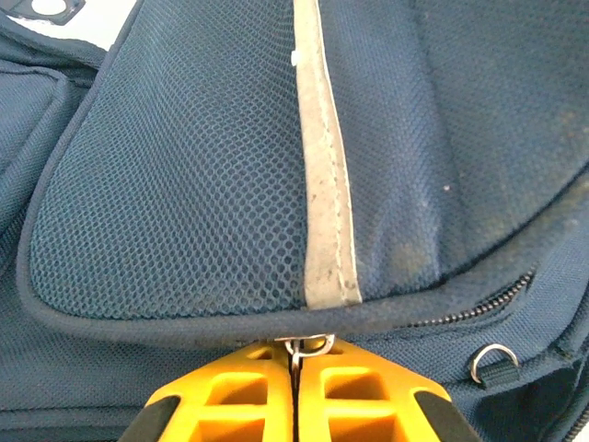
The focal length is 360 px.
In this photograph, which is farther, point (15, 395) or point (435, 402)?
point (15, 395)

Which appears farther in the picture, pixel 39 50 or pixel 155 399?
pixel 39 50

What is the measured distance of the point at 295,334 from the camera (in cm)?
6.5

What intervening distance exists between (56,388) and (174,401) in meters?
0.069

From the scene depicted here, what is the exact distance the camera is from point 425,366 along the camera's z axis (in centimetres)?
9.9

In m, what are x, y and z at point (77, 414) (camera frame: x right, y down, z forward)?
(-0.063, 0.058, 0.106)

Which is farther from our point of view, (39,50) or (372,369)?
(39,50)

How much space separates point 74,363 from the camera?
0.350 ft

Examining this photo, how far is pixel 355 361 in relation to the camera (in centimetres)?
7.4

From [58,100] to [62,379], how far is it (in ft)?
0.327

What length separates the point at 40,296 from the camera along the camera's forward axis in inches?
3.38

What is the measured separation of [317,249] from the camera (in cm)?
6.8

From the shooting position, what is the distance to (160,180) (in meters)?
0.091

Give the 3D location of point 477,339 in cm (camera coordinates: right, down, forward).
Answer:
(5.2, 3.4, 9.9)

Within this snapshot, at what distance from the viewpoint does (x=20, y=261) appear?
3.61 inches

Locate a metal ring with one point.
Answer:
(494, 361)

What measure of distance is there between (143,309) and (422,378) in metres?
0.058

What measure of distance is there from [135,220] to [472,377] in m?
0.101

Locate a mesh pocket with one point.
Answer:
(184, 184)
